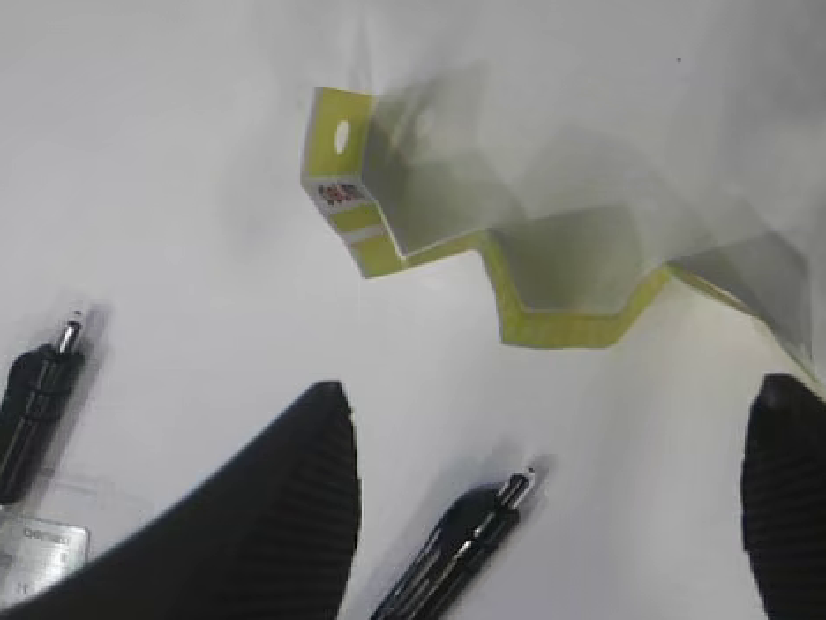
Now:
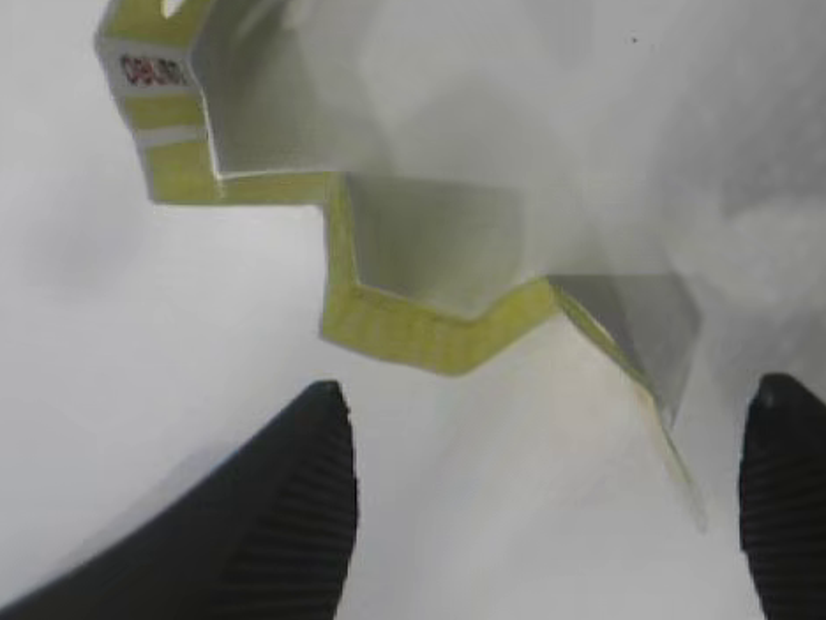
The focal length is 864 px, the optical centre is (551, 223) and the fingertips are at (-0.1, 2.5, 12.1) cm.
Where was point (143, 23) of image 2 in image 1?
[326, 162]
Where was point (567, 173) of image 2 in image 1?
[658, 177]
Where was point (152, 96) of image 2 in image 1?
[345, 209]
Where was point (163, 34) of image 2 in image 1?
[340, 166]
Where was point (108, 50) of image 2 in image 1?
[310, 185]
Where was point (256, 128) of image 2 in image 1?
[419, 214]
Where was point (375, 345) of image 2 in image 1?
[545, 341]
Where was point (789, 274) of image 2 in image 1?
out of view
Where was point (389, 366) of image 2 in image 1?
[558, 350]
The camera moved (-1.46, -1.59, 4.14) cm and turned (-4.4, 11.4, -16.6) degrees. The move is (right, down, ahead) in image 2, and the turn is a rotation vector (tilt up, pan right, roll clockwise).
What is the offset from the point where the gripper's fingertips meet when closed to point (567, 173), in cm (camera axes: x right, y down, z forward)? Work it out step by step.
In image 1: (658, 177)
Lens distortion: small
Corrected for the turn = (658, 177) rotated by (4.4, -11.4, 16.6) degrees = (506, 119)
Shift in x = 506 − 567 = -61 px
Pixels from centre = 506 − 551 = -45 px
Depth = (focal length × move right − pixels from centre × move ahead) / shift = (864 × (-1.46) − (-45) × 4.14) / (-61) = (-1261.44 − (-186.3)) / (-61) = -1075.14 / (-61) = 17.6 cm
Right of the camera = (x − centre x) × depth / focal length = (567 − 551) × 17.6 / 864 = 0.3 cm
Down from the camera = (y − centre y) × depth / focal length = (173 − 223) × 17.6 / 864 = -1.0 cm
Offset = (right, down, depth) − fingertips = (0.3, -1.0, 17.6) − (-0.1, 2.5, 12.1) = (0.4, -3.5, 5.5) cm
Is that point where the fingertips would close? no
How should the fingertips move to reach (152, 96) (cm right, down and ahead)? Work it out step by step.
In image 1: (345, 209)
Lens distortion: small
Corrected for the turn = (345, 209) rotated by (4.4, -11.4, 16.6) degrees = (176, 51)
Shift in y = 51 − 96 = -45 px
Pixels from centre = 51 − 223 = -172 px
Depth = (focal length × move down − pixels from centre × move ahead) / shift = (864 × (-1.59) − (-172) × 4.14) / (-45) = (-1373.76 − (-712.08)) / (-45) = -661.68 / (-45) = 14.7 cm
Right of the camera = (x − centre x) × depth / focal length = (152 − 551) × 14.7 / 864 = -6.8 cm
Down from the camera = (y − centre y) × depth / focal length = (96 − 223) × 14.7 / 864 = -2.2 cm
Offset = (right, down, depth) − fingertips = (-6.8, -2.2, 14.7) − (-0.1, 2.5, 12.1) = (-6.7, -4.7, 2.6) cm
Is that point where the fingertips would close? no
